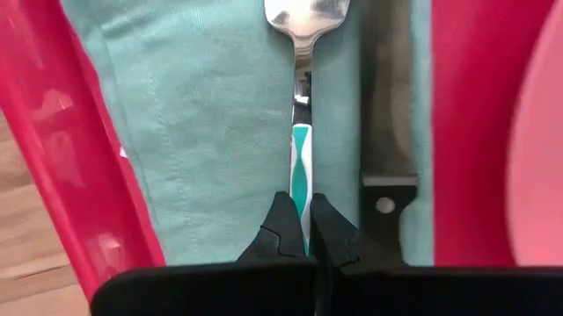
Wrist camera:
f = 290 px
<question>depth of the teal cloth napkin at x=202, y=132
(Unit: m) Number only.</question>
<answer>0.114</answer>
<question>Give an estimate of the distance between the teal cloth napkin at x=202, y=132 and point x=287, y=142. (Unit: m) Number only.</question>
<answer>0.034</answer>
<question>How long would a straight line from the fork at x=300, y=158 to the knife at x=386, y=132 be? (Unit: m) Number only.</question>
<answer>0.035</answer>
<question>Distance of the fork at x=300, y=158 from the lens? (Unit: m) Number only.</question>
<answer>0.101</answer>
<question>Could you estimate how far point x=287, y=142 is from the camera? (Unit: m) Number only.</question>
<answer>0.113</answer>
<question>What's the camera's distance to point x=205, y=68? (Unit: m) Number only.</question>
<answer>0.107</answer>
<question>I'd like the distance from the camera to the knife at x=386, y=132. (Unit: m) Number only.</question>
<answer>0.107</answer>
